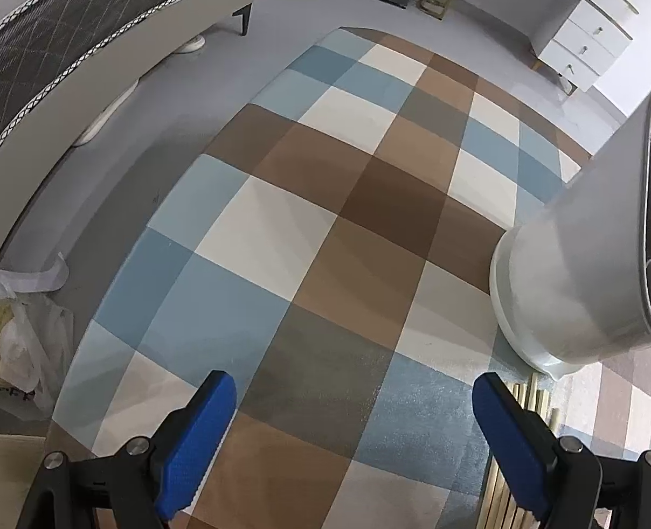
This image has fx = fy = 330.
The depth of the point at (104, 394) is 13.3 cm.
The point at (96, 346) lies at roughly 14.2 cm from the camera.
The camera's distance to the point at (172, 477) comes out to 6.2 cm.
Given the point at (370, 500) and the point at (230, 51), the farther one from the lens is the point at (230, 51).
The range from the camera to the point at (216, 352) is 15.5 cm.
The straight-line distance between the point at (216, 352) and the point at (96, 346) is 7.0 cm.
